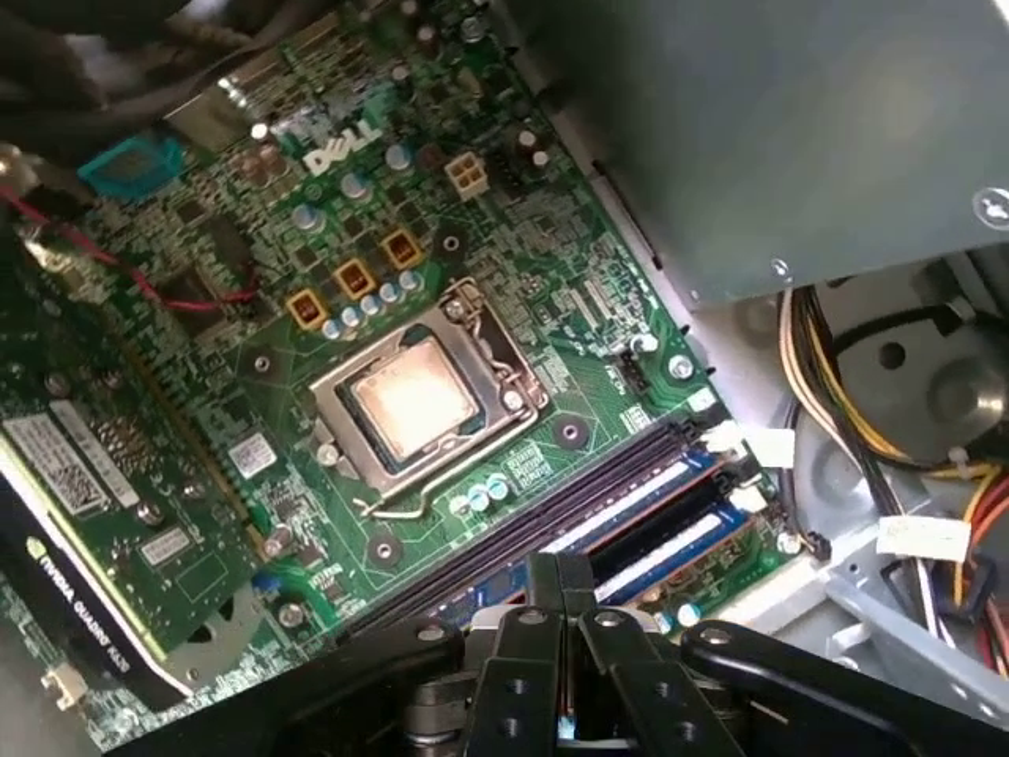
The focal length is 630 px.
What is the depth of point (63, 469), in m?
0.15
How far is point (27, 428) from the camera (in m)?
0.14
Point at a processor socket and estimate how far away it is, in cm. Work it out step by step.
Pixel: (421, 401)
Endpoints: (339, 450), (511, 339)
Span in the image = √((511 − 339)² + (450 − 339)²) = 205 px
True span ≈ 6.8 cm
Distance = focal length × true span / span in the image = 630 × 6.8 / 205 = 20.9 cm
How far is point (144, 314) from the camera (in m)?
0.21
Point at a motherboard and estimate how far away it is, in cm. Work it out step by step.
Pixel: (372, 363)
Endpoints: (19, 626), (624, 245)
Span in the image = √((624 − 19)² + (626 − 245)²) = 715 px
True span ≈ 24.3 cm
Distance = focal length × true span / span in the image = 630 × 24.3 / 715 = 21.4 cm
